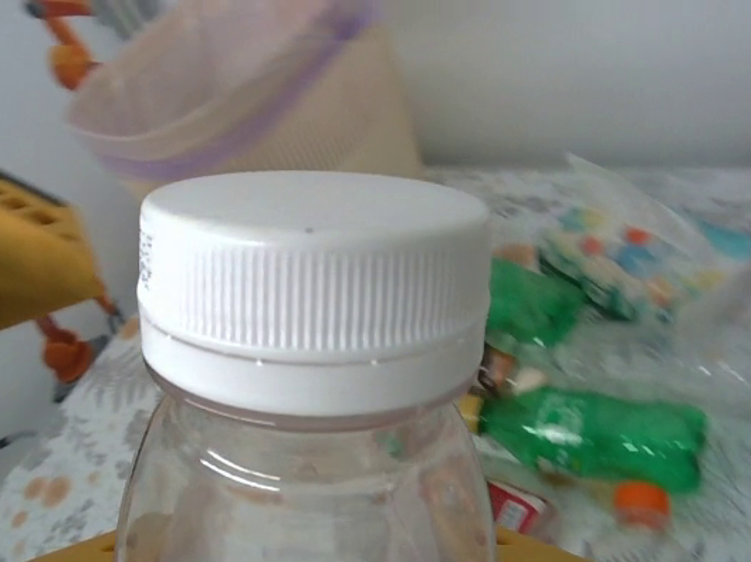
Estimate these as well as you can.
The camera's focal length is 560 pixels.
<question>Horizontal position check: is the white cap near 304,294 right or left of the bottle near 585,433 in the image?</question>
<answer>left</answer>
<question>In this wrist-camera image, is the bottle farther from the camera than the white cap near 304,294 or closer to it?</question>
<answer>farther</answer>
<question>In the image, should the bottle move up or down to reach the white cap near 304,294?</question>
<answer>up</answer>
